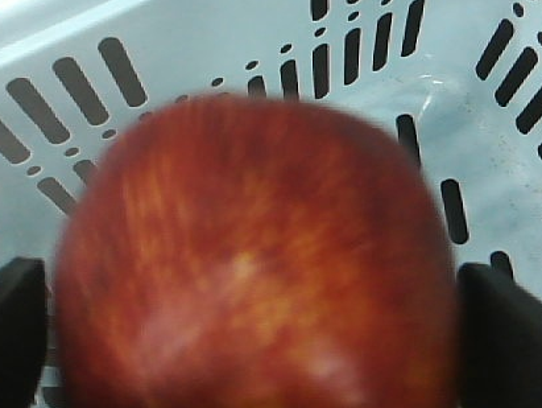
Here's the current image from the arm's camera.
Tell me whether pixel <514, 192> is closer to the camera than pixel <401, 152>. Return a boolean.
False
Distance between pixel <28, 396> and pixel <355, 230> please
6cm.
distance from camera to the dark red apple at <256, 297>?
9cm.
